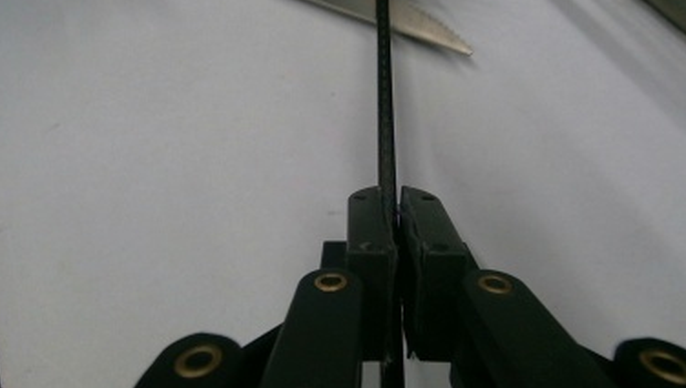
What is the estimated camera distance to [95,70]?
165 mm

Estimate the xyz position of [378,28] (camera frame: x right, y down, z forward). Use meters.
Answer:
(0.014, -0.064, 0.152)

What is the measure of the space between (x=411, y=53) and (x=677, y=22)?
0.338 feet

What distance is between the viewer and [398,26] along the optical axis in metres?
0.156

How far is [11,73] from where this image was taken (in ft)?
0.550

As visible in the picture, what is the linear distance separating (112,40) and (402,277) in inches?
6.53

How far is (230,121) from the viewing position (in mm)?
150

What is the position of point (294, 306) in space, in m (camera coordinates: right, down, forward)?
(-0.008, 0.018, 0.063)

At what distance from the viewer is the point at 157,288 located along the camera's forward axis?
126mm

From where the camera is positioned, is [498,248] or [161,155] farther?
[161,155]

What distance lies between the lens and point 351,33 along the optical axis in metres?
0.164

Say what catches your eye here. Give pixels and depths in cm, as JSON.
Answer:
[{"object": "knife", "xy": [365, 2], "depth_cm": 16.2}, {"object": "black chopstick", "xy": [384, 81], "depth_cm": 12.6}]

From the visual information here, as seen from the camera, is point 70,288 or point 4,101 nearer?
point 70,288

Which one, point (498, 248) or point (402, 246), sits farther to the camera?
point (498, 248)

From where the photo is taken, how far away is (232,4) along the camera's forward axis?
0.176 m

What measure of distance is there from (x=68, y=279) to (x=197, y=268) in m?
0.043

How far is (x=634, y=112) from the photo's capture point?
0.140 meters

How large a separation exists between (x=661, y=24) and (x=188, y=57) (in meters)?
0.193
